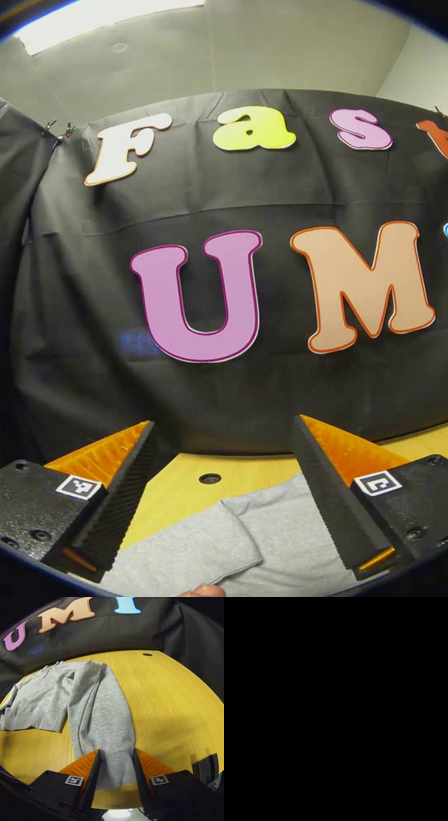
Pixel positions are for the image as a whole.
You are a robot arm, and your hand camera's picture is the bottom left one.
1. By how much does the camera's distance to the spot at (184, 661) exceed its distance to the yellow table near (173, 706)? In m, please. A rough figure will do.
0.35 meters.
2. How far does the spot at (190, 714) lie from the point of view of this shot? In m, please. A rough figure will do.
0.17 meters.
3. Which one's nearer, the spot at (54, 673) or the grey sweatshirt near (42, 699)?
The grey sweatshirt near (42, 699).
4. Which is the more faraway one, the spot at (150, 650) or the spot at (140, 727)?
The spot at (150, 650).
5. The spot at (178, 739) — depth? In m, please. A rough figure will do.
0.14 meters.
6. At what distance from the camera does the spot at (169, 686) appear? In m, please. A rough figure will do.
0.25 meters.
